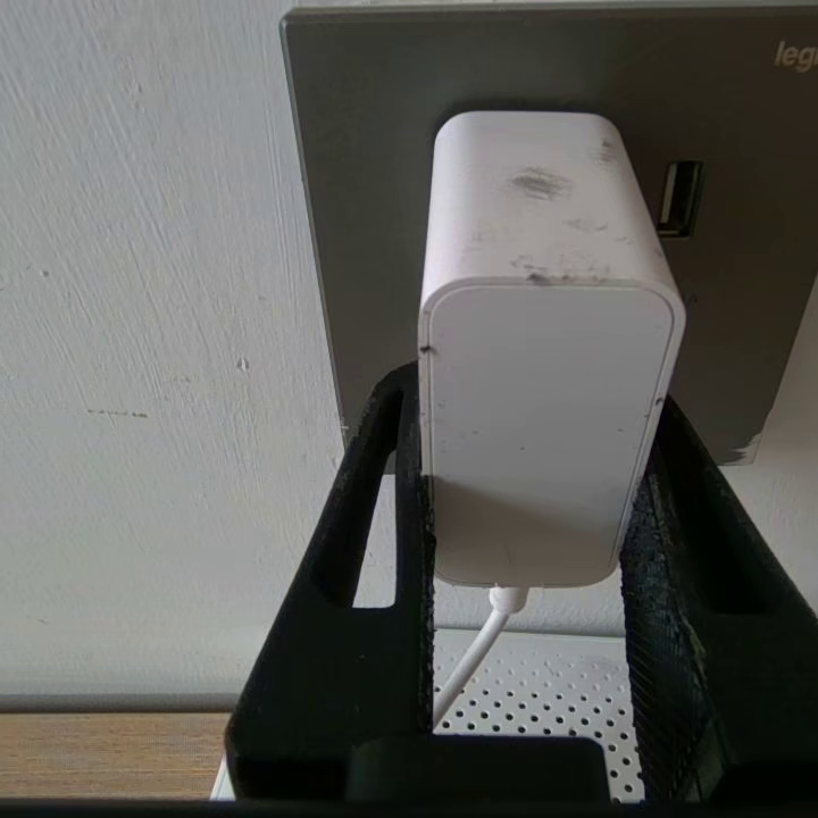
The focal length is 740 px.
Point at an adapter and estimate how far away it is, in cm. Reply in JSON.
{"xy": [537, 342], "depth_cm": 8.7}
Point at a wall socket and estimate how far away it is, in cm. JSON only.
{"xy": [783, 284], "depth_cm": 13.8}
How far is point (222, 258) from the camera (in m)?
0.147
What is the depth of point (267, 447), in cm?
18.0
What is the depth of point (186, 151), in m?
0.133
